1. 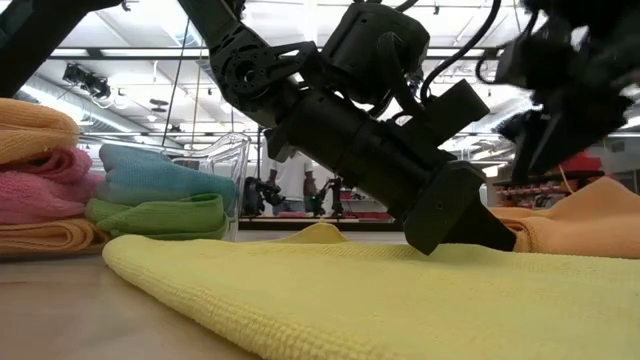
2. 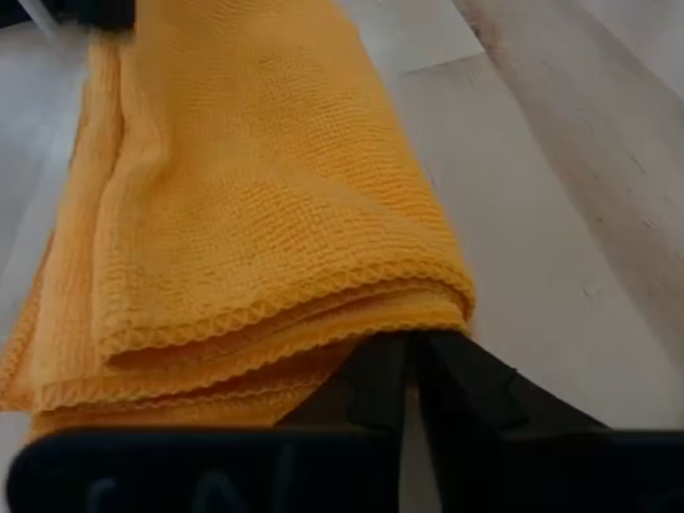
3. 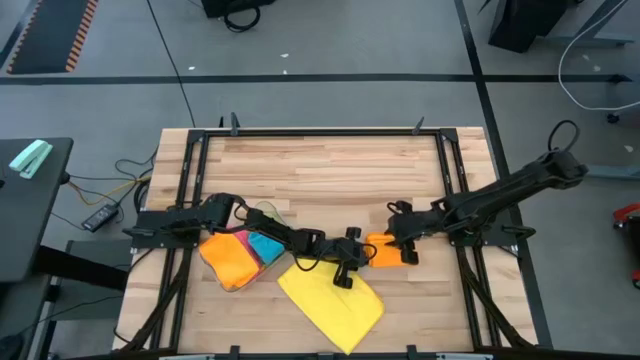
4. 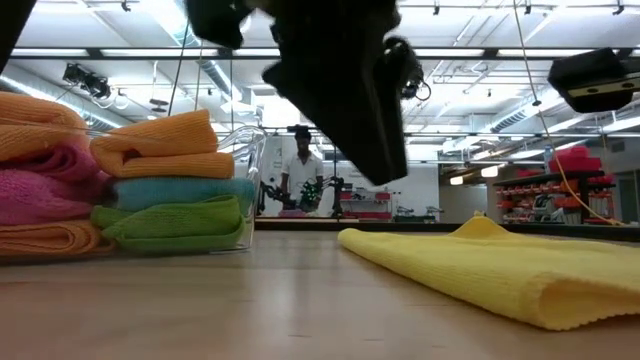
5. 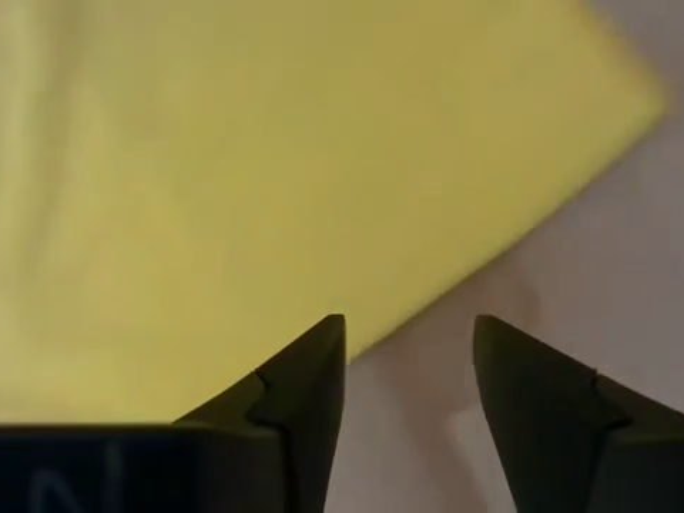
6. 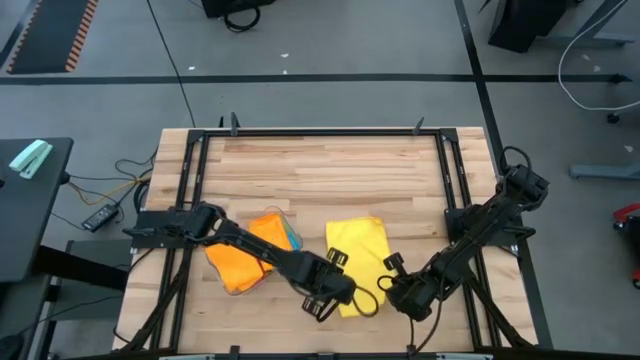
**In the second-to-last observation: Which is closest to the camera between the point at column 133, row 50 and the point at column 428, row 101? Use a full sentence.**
Looking at the point at column 133, row 50 and the point at column 428, row 101, what sits nearer the lens is the point at column 428, row 101.

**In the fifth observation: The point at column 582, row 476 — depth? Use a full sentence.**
The point at column 582, row 476 has a depth from the camera of 2.4 in.

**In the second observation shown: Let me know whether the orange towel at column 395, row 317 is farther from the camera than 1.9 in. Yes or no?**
Yes.

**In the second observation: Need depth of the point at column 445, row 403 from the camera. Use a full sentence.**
From where the picture was taken, the point at column 445, row 403 is about 3.1 in away.

